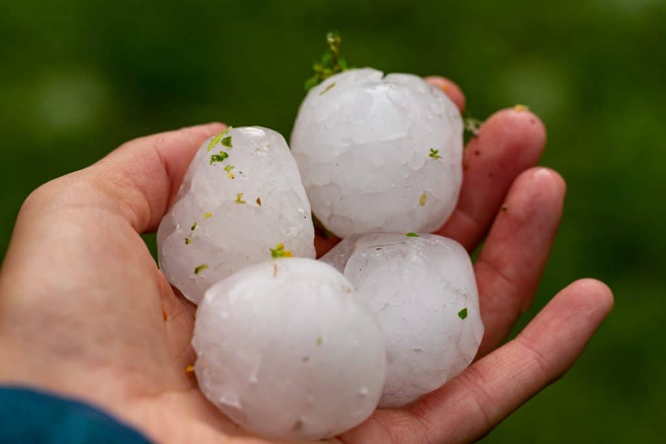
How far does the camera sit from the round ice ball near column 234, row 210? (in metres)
Around 0.246 m.
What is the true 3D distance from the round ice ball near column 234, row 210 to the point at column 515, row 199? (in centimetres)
Around 8.1 cm.
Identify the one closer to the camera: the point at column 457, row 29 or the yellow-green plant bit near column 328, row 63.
The yellow-green plant bit near column 328, row 63.
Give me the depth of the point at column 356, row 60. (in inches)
Around 14.4 in.
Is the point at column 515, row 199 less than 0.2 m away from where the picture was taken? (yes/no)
No.
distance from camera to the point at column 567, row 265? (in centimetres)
Around 34.4 cm.
